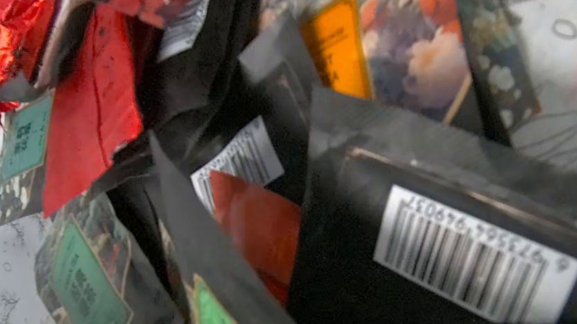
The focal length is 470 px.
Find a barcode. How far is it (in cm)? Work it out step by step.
Position in the image: (472, 260)
Edge pixels: (380, 227), (567, 303)
Size in the image = sqrt((567 - 380)^2 + (303 - 227)^2) = 202 px
Actual size ≈ 3.8 cm
Depth = focal length * actual size / size in the image = 470 * 3.8 / 202 = 8.8 cm
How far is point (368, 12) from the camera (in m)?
0.103
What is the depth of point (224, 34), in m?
0.127
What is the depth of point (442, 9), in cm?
10.0
